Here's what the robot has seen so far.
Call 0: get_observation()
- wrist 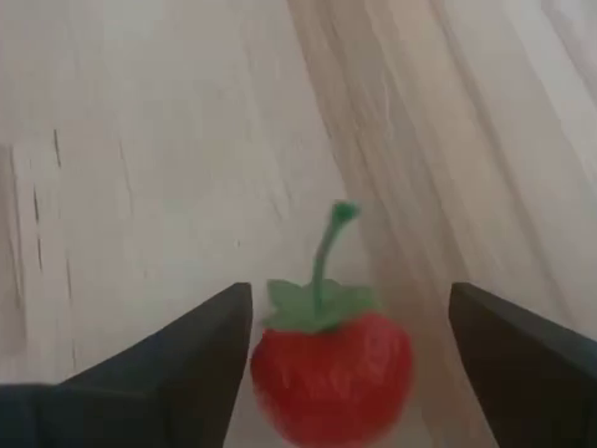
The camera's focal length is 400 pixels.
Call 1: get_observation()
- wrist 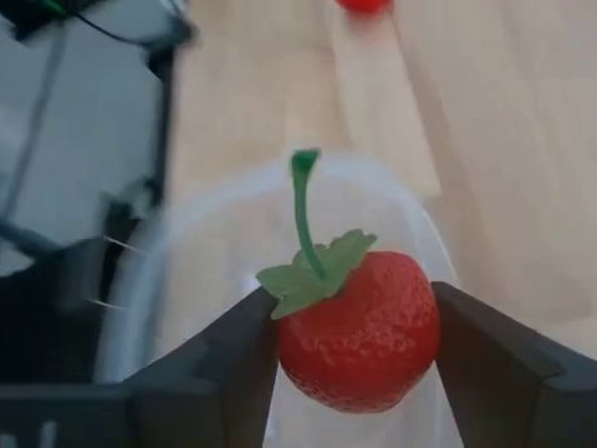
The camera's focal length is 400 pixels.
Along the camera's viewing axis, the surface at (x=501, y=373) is 2.6 in out.
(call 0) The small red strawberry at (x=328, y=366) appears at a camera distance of 3.5 in.
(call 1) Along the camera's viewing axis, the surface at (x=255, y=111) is 12.4 in out.
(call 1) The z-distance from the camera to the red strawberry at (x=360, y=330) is 3.3 in.
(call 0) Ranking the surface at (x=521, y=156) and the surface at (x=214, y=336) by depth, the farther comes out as the surface at (x=521, y=156).
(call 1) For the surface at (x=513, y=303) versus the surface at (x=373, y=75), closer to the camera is the surface at (x=513, y=303).
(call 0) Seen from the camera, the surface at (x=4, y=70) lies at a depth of 6.2 in.
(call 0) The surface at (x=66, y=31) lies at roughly 6.2 in from the camera.
